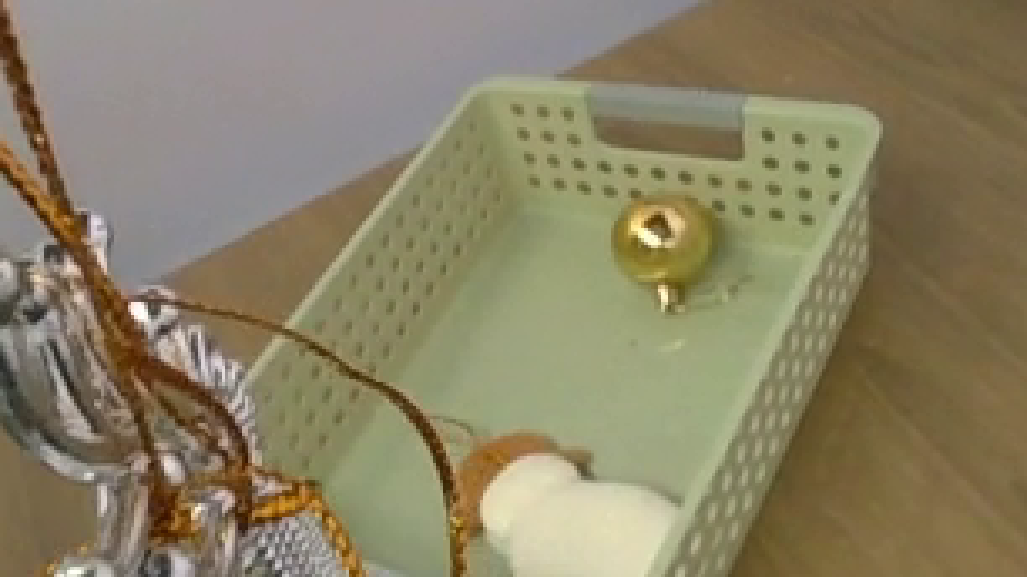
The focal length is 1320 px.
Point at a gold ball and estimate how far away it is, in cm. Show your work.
Pixel: (662, 233)
Edges: (624, 209), (704, 271)
Apparent span = √((704 - 624)² + (271 - 209)²) = 101 px
Physical span ≈ 4.8 cm
Distance = focal length · physical span / apparent span = 1320 · 4.8 / 101 = 62.7 cm
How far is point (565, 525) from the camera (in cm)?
53.4
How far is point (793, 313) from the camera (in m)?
0.508
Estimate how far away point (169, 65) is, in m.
0.783
